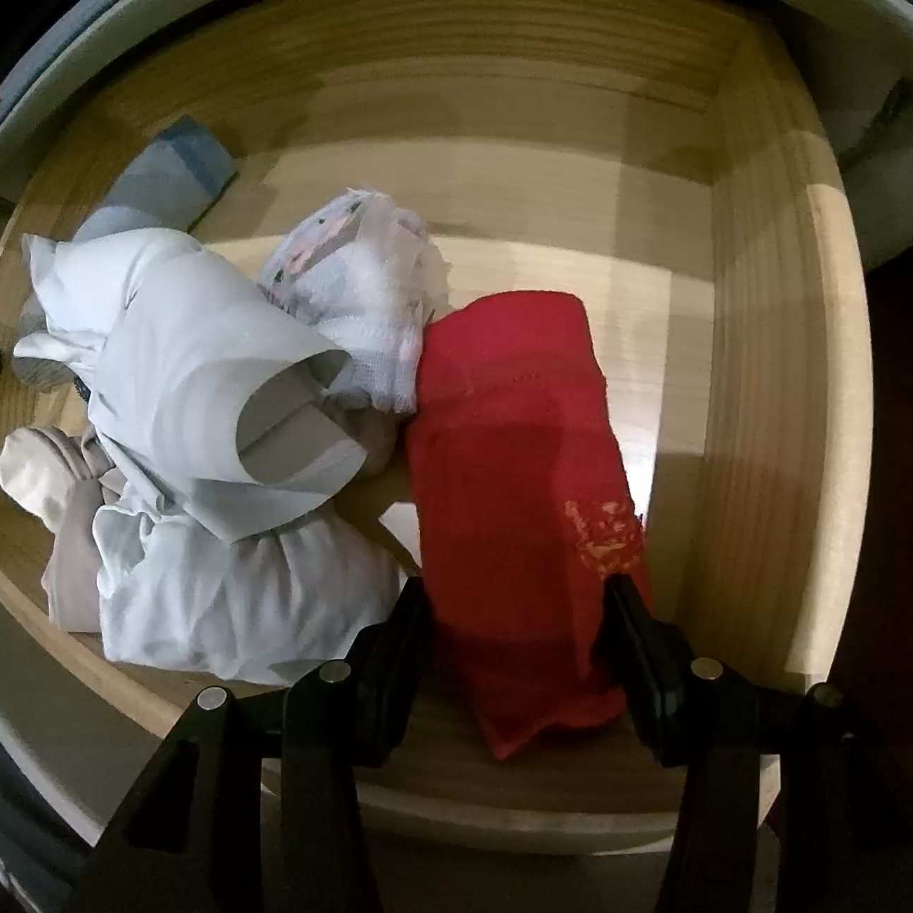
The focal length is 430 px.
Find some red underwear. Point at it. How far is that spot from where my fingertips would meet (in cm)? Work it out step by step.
Where the fingertips would meet: pixel (522, 595), depth ≈ 12.9 cm
Red underwear: pixel (519, 492), depth ≈ 10.0 cm
Forward = object depth - fingertip depth = 10.0 - 12.9 = -2.9 cm
Right of the fingertips ≈ -0.1 cm
Down from the fingertips ≈ -3.3 cm
Distance = √(forward² + right² + down²) = √((-2.9)² + (-0.1)² + (-3.3)²) = 4.4 cm
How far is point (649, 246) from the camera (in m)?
0.13
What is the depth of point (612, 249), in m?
0.13
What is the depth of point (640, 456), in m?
0.13
